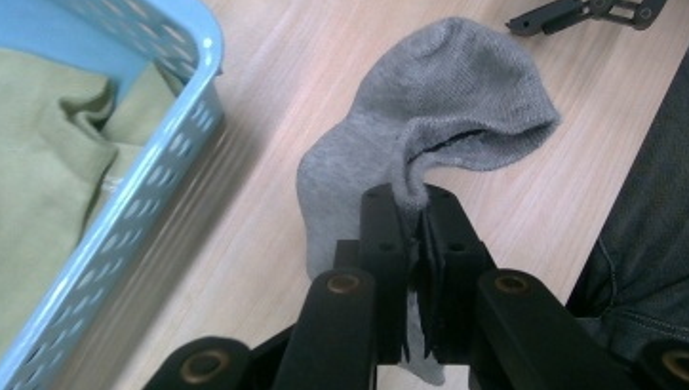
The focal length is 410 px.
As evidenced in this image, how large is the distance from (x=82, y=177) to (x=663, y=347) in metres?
0.20

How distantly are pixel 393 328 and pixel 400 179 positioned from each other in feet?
0.14

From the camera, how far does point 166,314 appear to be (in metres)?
0.21

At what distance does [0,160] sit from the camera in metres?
0.19

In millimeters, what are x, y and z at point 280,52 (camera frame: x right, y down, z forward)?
(-34, -76, 222)

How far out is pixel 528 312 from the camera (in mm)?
63

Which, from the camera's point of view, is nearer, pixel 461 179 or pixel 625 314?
pixel 461 179

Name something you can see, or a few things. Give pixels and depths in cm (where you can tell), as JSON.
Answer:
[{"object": "blue basket", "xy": [166, 21], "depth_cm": 14.1}, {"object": "grey sock", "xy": [438, 107]}, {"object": "olive-green garment", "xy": [27, 164], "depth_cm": 18.8}, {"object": "wooden table", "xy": [276, 21], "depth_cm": 22.2}]

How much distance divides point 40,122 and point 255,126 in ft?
0.30

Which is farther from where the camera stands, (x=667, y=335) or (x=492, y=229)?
(x=667, y=335)

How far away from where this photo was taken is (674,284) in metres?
0.36

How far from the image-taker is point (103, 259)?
0.16 meters

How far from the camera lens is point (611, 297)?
0.40 meters

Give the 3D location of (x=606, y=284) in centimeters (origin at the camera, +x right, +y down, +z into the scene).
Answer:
(26.3, 9.0, 40.0)

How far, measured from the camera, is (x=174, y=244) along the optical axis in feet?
0.69

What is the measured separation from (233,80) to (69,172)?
86mm

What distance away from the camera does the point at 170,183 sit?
191 millimetres

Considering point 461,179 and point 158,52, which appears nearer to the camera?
point 158,52
